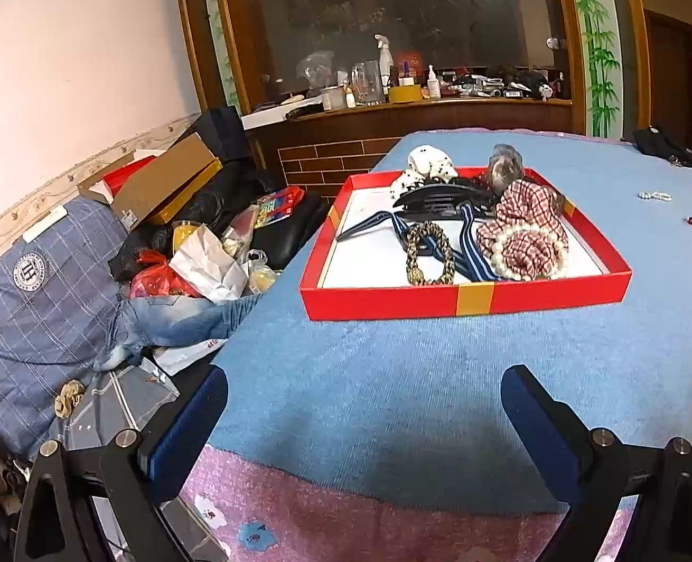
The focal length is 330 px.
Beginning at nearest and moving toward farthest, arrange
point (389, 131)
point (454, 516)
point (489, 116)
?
point (454, 516) < point (489, 116) < point (389, 131)

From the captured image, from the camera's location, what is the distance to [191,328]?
2.531ft

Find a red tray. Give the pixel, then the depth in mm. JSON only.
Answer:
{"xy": [466, 299], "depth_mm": 216}

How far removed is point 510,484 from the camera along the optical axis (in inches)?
4.79

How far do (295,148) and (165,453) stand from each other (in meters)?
1.258

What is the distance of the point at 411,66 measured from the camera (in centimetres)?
96.4

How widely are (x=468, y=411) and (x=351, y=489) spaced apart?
0.255 ft

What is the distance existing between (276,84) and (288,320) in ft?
4.462

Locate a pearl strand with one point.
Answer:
[656, 196]

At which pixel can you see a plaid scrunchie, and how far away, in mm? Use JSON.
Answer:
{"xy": [526, 224], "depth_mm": 252}

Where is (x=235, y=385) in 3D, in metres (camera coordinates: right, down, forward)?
(-0.079, 0.075, 0.214)

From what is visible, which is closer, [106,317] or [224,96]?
[106,317]

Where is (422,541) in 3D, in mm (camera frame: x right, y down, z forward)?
(33, 120, 110)

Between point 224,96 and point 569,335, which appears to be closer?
point 569,335

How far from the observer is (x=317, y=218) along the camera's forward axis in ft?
3.713

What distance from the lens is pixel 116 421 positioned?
1.946 feet

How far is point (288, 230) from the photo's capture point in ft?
3.440

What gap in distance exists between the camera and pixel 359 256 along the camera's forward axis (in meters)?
0.314

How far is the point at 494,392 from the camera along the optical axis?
17.1 cm

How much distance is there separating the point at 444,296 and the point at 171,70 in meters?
1.808
